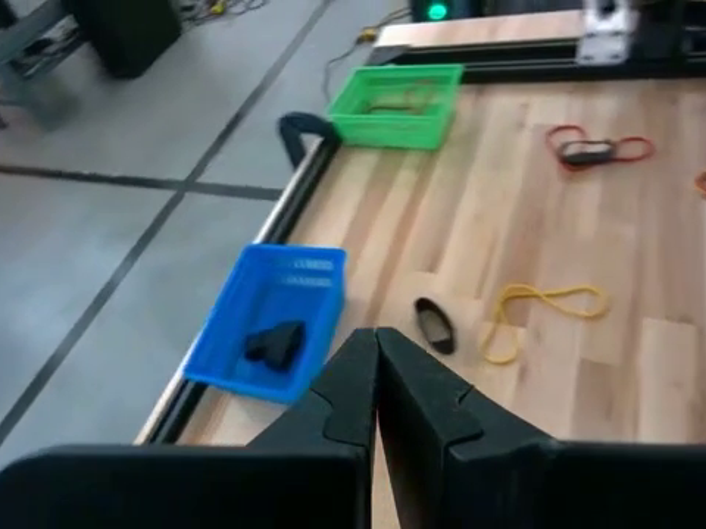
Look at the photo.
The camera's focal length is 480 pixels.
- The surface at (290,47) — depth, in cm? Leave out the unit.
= 289.3
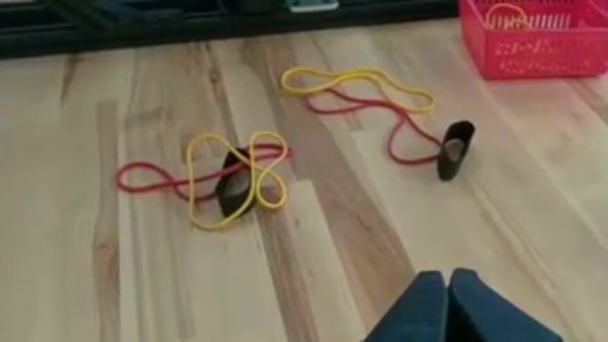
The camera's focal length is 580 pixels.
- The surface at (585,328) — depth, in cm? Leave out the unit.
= 32.2
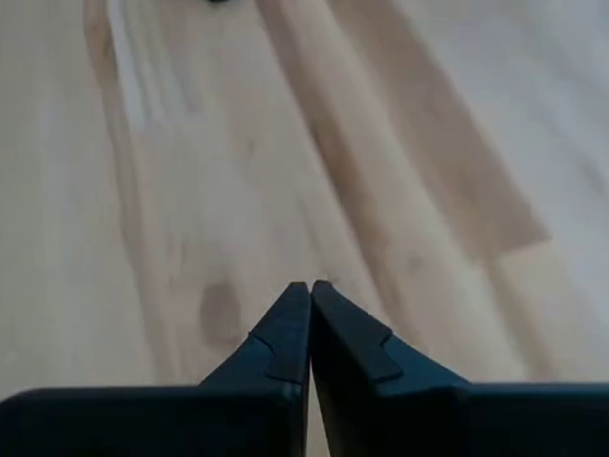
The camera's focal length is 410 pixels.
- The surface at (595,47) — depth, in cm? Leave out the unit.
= 25.4
